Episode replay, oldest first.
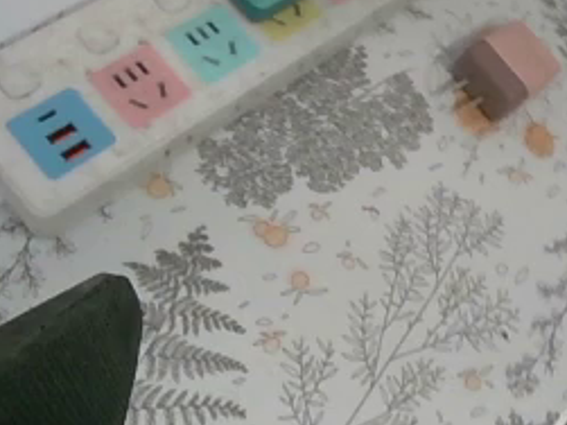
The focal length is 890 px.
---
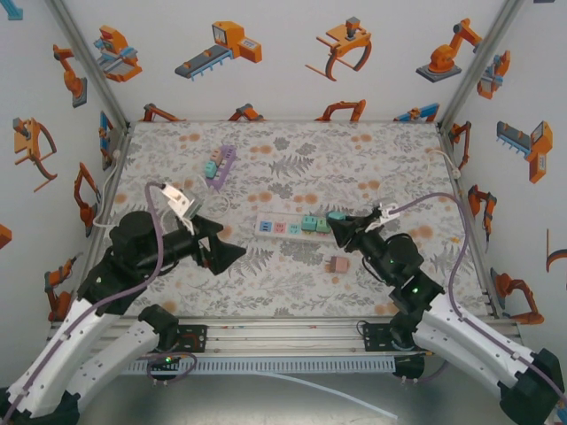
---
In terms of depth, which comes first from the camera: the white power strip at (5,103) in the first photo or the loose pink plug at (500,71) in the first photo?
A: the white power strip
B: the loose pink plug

A

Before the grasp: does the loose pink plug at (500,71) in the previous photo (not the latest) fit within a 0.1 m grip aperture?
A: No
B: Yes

B

